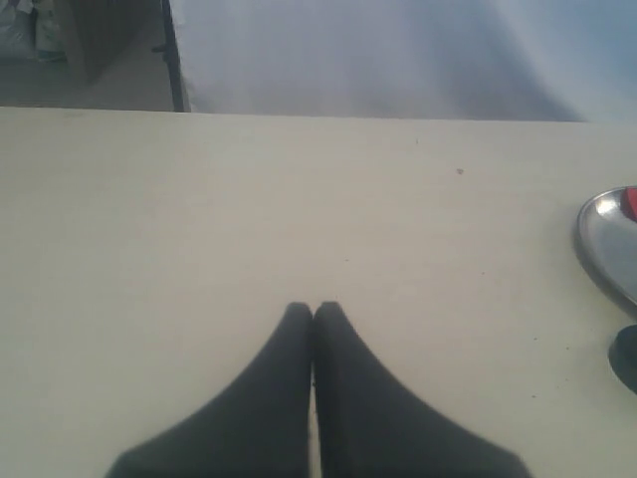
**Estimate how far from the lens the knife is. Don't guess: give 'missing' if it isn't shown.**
missing

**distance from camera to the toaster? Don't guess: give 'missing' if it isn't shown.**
missing

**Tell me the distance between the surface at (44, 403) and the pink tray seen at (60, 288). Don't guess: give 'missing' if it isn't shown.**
missing

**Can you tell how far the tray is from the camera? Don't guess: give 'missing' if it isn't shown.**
approximately 446 millimeters

